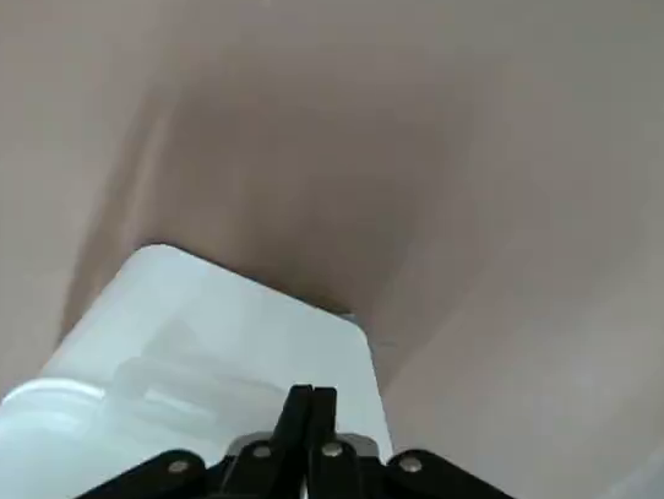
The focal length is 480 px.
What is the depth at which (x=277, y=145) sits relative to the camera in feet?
0.693

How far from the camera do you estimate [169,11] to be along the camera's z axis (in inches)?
7.21

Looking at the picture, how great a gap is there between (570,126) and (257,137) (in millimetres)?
139

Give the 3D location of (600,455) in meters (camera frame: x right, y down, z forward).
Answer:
(0.186, 0.143, 0.325)

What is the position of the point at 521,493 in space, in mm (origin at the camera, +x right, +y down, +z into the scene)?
(138, 178, 345)

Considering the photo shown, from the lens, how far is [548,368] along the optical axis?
0.283m

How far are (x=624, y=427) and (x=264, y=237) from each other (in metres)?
0.270

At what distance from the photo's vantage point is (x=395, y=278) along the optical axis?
0.248m

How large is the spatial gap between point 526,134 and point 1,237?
25.3 cm

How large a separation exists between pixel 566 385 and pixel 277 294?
19.0 cm

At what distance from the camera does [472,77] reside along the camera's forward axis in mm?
198

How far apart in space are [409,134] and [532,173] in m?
0.062

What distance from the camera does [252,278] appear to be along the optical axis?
0.246 meters

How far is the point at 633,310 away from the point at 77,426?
0.273m

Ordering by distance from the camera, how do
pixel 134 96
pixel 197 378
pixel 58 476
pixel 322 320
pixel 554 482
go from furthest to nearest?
pixel 554 482 → pixel 322 320 → pixel 134 96 → pixel 197 378 → pixel 58 476

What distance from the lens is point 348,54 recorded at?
0.631 ft

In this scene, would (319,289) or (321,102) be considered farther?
(319,289)

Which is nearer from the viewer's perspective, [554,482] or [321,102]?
[321,102]

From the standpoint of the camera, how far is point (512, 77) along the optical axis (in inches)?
7.79

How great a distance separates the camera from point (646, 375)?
0.945 ft

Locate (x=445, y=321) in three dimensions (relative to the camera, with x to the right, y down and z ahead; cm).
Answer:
(6.3, 4.0, 26.3)

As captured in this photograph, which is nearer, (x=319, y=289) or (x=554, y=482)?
(x=319, y=289)

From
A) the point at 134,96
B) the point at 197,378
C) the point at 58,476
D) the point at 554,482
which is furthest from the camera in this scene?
the point at 554,482
